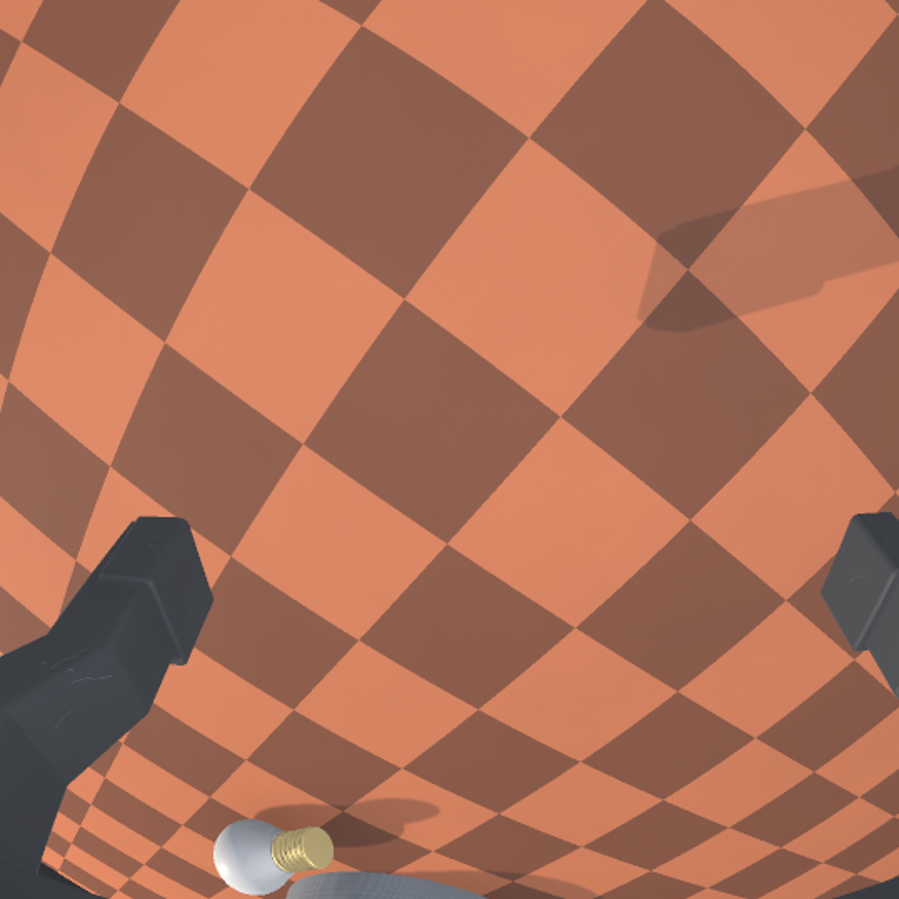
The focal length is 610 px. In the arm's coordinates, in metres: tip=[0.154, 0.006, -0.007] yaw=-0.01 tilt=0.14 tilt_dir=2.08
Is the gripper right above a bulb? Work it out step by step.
Bulb: at (269, 854)
Spot straight below the gripper: (529, 453)
Offset right in the picture ≈ -0.084 m
Offset up in the picture ≈ -0.152 m
Picture right, in the arm's axes = (cos(yaw), sin(yaw)) = (cos(-0.01), sin(-0.01)) = (1.000, -0.010)
Picture up, in the arm's axes = (-sin(yaw), cos(yaw)) = (0.010, 1.000)
Move = offset right × picture right + offset up × picture up = -0.084 × (1.000, -0.010) + (-0.152) × (0.010, 1.000) = (-0.086, -0.151) m
New position = tip + move = (0.154, 0.006) + (-0.086, -0.151) = (0.068, -0.145) m
Distance to move = √((-0.086)² + (-0.151)²) = 0.174 m
Lined up (within 0.02 m)? 0.174 ≥ 0.02, so no
